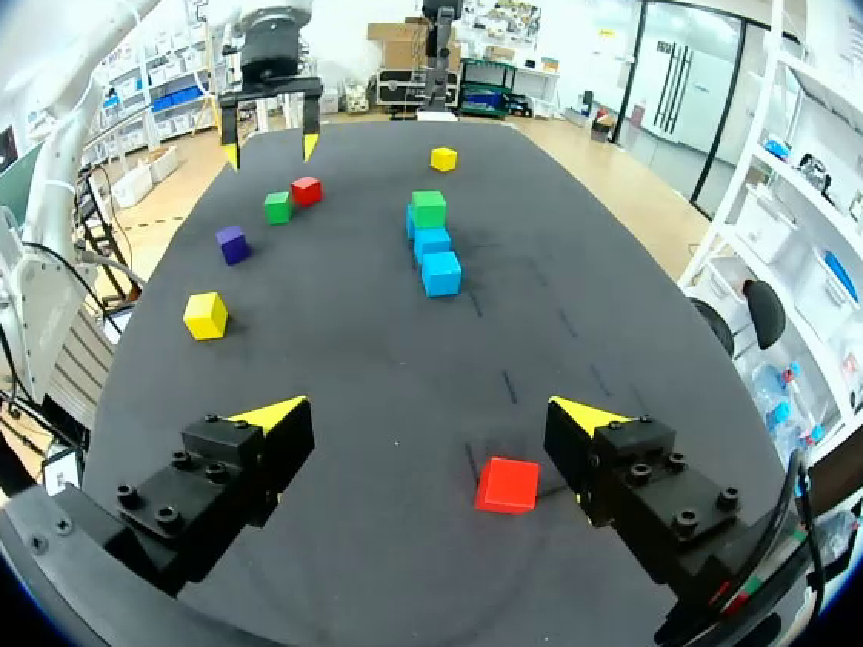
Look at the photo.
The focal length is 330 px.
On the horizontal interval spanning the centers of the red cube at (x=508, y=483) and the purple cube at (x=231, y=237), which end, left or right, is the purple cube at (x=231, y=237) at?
Left.
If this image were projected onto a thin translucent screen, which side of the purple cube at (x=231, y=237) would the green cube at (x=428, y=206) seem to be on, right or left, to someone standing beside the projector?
Right.
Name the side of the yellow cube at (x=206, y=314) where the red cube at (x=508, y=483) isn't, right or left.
Left.
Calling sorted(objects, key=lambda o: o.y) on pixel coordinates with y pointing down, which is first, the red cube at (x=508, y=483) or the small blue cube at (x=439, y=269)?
The small blue cube.
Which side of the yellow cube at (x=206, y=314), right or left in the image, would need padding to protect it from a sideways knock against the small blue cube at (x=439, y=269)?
Right.
